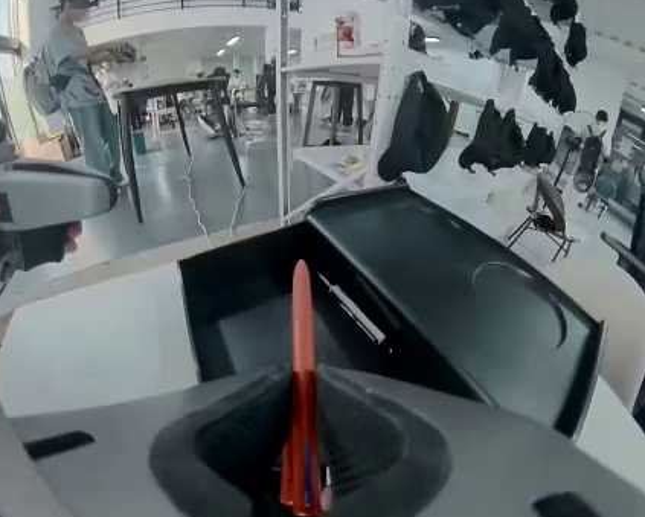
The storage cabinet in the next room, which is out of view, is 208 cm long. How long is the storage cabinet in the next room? The storage cabinet in the next room is 208 cm long.
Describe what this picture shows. A gripper holds a slim red object that looks like a pen above an open black box with a white pen-like item inside, in a bright workspace with tables, shelves, hanging black items and people in the background.
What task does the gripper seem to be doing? Putting pens into a black box, or taking them out
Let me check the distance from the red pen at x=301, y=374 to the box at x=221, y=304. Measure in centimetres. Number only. 12
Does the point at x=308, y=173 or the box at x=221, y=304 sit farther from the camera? point at x=308, y=173
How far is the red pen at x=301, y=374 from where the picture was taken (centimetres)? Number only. 12
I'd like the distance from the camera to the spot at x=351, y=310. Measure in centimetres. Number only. 19
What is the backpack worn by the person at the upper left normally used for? Carrying belongings
